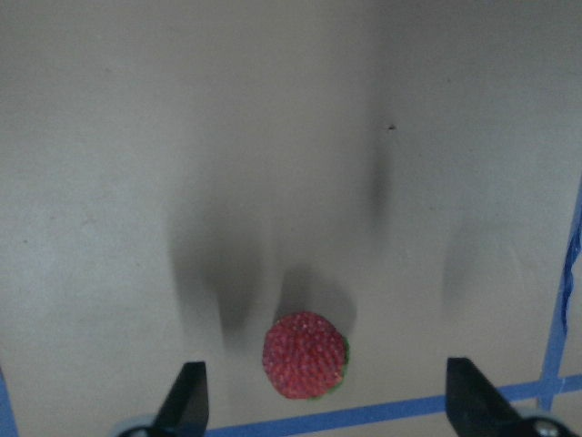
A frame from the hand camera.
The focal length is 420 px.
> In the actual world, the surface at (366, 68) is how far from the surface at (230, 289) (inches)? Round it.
4
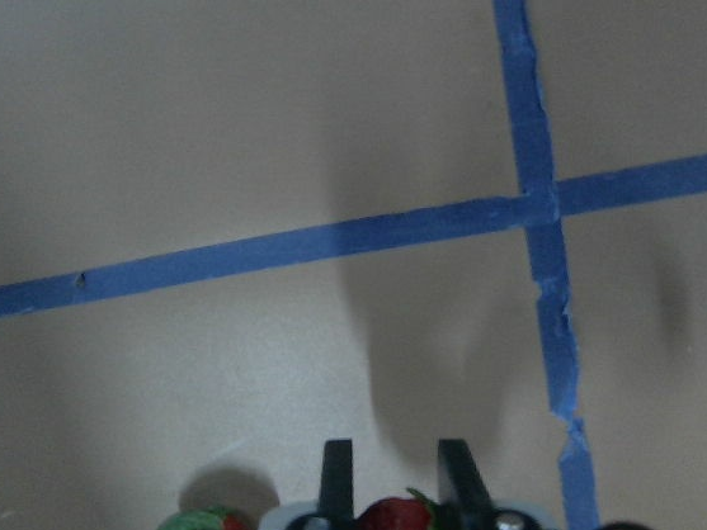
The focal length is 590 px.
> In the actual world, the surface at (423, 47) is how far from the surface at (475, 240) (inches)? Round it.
2
